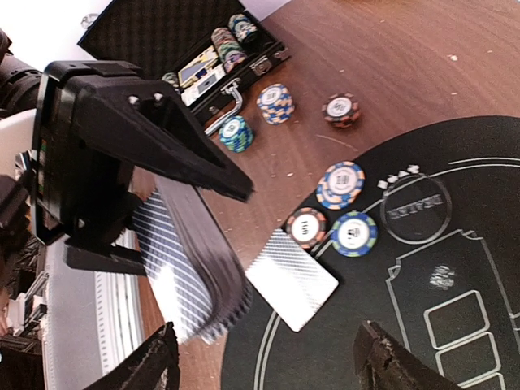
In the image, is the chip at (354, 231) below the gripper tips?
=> no
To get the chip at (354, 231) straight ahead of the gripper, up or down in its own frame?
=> down
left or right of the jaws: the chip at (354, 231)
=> right
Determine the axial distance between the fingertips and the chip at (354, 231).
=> 5.3 in
